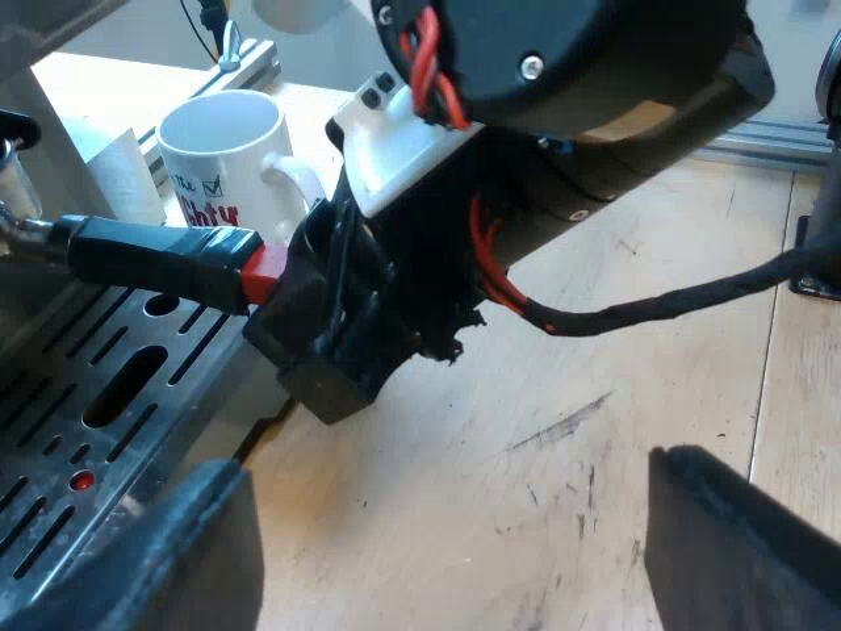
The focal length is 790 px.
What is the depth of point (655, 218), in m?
0.56
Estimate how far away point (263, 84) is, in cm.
72.8
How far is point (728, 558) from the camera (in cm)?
9.1
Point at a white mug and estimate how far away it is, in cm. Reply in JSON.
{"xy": [224, 153], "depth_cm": 47.7}
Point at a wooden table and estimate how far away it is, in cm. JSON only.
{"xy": [553, 434], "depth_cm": 42.8}
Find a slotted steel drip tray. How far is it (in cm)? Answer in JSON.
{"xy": [79, 421], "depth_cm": 38.1}
